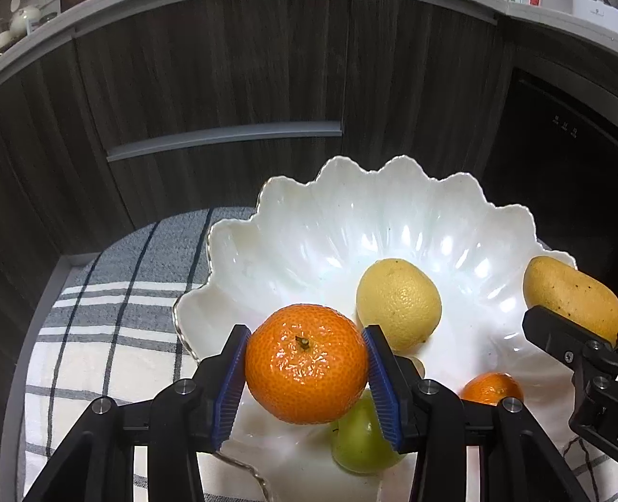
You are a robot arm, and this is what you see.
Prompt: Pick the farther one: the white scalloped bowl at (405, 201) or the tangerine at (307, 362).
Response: white scalloped bowl

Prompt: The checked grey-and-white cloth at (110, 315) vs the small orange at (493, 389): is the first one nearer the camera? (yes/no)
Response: no

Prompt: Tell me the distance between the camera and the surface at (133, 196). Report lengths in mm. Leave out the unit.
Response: 680

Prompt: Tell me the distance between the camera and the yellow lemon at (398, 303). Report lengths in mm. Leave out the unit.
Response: 162

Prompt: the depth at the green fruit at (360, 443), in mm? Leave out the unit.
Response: 114

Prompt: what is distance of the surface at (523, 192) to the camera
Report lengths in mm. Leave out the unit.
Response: 537

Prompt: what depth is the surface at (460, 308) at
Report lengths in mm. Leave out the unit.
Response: 219

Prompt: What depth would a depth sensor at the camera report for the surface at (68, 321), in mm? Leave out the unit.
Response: 201

